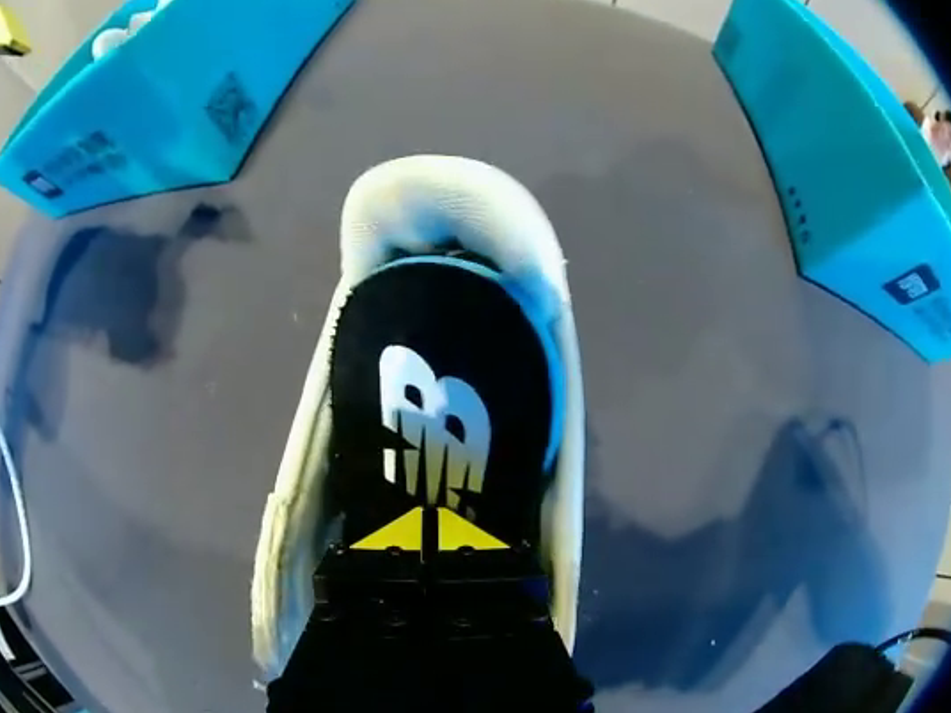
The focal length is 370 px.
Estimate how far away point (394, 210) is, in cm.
6.7
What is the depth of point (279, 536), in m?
0.081
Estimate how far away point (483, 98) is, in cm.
20.4
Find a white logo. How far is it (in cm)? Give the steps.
Position in the image: (439, 415)
Endpoints: (385, 427), (490, 427)
Span in the image = 490 - 385 = 105 px
True span ≈ 2.7 cm
Distance from the camera = focal length * true span / span in the image = 370 * 2.7 / 105 = 9.5 cm
